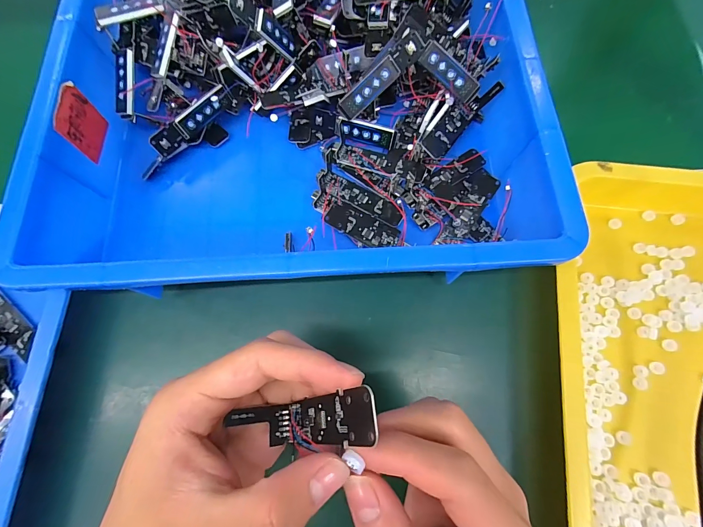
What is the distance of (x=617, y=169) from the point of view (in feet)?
0.83

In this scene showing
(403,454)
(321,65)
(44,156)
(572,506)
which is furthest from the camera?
(321,65)

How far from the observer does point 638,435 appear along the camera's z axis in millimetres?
228

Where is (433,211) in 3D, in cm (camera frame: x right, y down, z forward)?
(6.8, -4.3, 27.2)

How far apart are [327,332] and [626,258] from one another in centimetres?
24.6

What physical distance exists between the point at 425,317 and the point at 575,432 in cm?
11.8

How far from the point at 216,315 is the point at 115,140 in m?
0.18

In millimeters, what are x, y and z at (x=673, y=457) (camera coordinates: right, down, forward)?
(221, 133, 226)

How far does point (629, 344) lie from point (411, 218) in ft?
0.62

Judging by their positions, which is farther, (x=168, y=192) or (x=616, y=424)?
(x=168, y=192)

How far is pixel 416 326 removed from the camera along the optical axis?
10.37 inches

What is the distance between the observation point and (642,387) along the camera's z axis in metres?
0.24

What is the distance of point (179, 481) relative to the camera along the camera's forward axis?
0.401 ft

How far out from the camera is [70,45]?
10.16 inches

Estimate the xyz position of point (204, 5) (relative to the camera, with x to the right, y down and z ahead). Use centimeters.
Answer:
(-12.1, -21.2, 27.1)

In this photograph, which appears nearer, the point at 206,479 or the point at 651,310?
the point at 206,479

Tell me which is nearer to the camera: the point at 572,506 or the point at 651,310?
the point at 572,506

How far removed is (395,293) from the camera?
264mm

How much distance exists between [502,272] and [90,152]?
343 mm

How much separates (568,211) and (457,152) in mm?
114

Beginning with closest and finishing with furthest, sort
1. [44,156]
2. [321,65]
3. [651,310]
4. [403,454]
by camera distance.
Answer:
[403,454] → [44,156] → [651,310] → [321,65]

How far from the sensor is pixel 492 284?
0.26m

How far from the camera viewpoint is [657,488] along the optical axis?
22.1 centimetres
